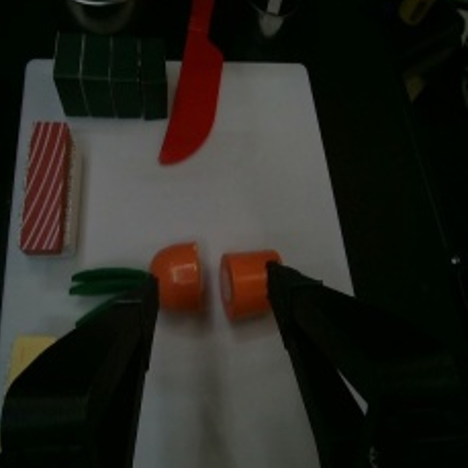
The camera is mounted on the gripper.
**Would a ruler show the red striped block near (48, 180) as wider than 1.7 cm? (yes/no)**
yes

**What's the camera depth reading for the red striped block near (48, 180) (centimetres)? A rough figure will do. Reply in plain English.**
Roughly 22 cm from the viewpoint.

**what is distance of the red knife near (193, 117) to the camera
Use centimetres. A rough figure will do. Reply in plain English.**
Estimated at 29 cm.

